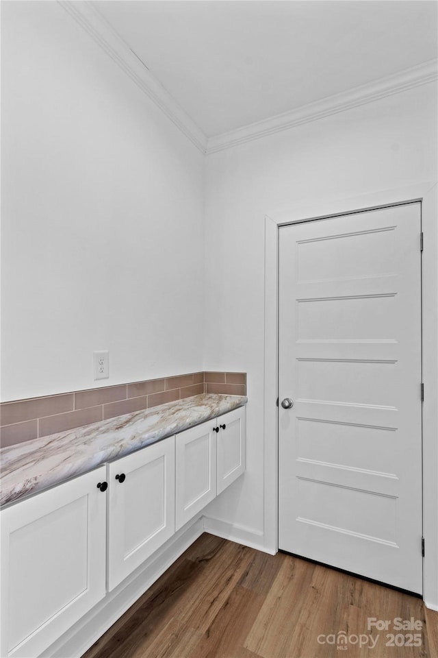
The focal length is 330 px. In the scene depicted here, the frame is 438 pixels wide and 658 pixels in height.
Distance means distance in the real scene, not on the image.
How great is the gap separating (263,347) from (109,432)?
1108mm

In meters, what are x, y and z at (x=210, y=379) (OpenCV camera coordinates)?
(-0.06, 0.35, 2.29)

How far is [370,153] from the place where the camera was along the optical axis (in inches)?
71.7

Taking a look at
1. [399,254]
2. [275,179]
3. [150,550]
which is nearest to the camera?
[150,550]

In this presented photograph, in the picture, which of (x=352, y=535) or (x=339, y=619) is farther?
(x=352, y=535)

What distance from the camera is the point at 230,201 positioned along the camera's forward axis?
2264 mm

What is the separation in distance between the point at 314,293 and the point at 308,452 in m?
0.95

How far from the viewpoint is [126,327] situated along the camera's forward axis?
1667 millimetres

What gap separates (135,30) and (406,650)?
118 inches

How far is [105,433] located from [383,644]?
1.49 m

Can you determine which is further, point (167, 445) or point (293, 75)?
point (293, 75)

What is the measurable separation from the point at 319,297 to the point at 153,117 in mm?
1412

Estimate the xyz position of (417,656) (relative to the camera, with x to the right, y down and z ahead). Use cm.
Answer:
(81, 134, 134)

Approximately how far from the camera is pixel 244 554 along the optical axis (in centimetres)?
200

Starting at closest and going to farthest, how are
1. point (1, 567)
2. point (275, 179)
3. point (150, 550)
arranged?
1. point (1, 567)
2. point (150, 550)
3. point (275, 179)

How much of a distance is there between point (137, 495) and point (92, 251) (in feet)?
3.42

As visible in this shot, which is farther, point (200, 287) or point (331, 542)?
point (200, 287)

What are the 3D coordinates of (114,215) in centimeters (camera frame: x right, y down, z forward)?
(-51, -55, 160)

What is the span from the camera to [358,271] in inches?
72.6

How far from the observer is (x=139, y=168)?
1.77m

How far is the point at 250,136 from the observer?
2.19 m

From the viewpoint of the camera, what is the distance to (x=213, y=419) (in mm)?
1774

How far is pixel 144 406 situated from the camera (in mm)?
1753
